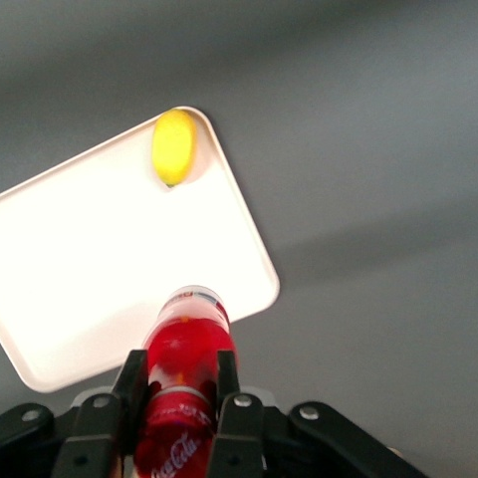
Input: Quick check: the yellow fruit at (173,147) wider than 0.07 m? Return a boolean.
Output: false
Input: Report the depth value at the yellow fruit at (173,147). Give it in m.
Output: 0.402 m
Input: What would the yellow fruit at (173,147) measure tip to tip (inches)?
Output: 3.3 in
